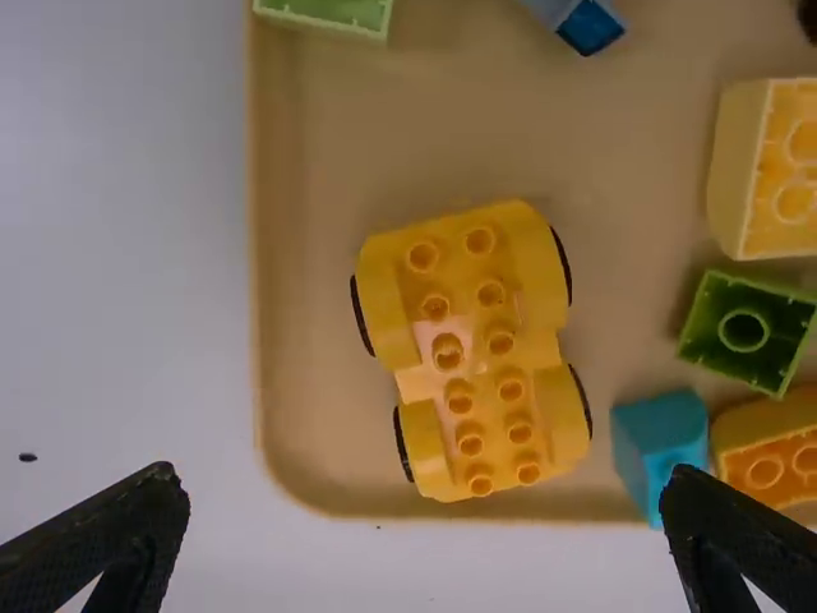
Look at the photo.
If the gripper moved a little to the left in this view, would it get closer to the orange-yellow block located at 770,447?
no
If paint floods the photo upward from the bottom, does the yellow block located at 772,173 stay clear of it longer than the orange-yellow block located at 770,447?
yes
